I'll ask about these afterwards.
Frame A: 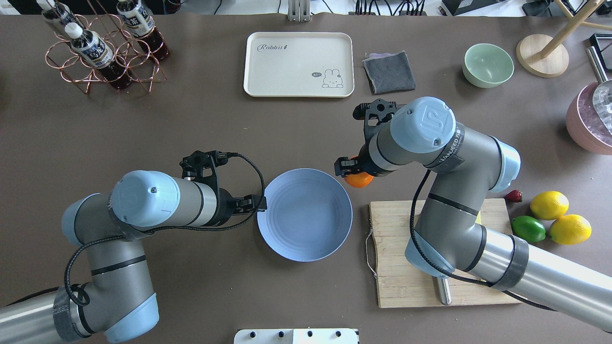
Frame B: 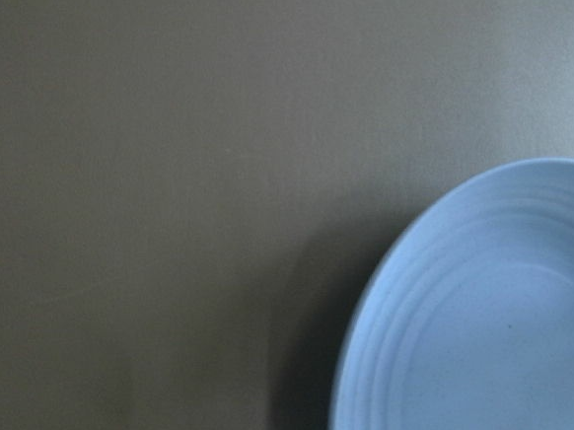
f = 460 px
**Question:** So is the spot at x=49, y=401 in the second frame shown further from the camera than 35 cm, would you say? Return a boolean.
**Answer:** False

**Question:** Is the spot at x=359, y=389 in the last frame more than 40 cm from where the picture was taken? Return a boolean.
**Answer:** False

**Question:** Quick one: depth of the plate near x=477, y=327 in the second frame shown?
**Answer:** 21.0 cm.

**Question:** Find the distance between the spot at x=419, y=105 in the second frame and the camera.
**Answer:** 22.1 cm.

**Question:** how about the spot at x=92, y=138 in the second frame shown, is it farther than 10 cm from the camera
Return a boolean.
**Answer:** True

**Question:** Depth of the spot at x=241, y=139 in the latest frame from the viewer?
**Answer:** 19.0 cm.

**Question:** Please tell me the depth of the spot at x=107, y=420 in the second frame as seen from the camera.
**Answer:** 16.1 cm.

